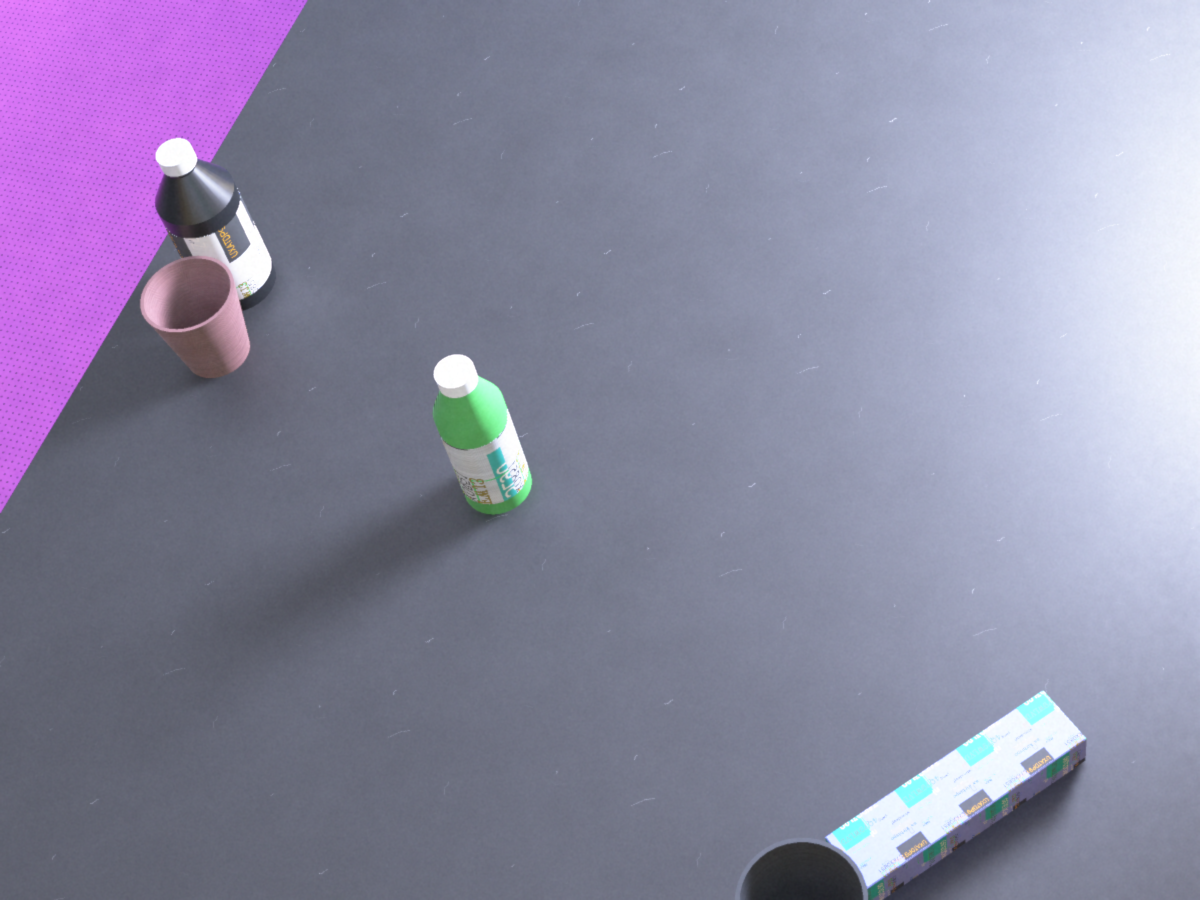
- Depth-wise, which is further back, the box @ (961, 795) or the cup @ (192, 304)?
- The cup
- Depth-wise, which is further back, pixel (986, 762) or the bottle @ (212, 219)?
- The bottle @ (212, 219)
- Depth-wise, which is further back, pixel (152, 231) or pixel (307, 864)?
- Pixel (152, 231)
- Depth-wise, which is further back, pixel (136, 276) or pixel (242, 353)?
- Pixel (136, 276)
